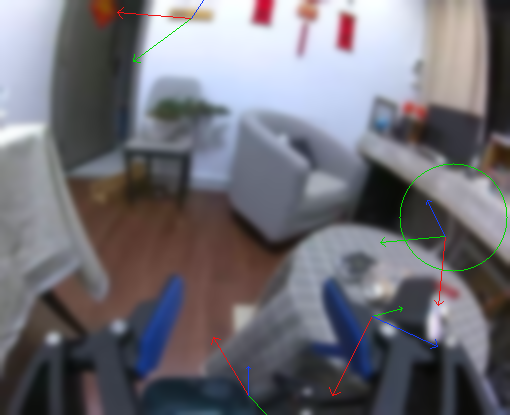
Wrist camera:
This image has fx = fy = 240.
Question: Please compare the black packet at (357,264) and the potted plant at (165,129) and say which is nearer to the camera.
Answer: The black packet.

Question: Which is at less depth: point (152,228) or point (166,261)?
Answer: Point (166,261).

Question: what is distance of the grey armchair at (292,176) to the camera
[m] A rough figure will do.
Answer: Around 1.0 m.

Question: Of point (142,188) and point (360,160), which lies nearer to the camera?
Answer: Point (360,160).

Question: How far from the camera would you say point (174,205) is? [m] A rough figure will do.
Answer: Around 1.6 m.

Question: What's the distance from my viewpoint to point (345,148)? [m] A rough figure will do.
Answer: Around 1.5 m.

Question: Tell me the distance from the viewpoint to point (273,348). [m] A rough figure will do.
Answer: Around 0.4 m.

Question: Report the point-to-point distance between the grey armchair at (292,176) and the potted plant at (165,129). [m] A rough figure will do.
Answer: Around 0.8 m.

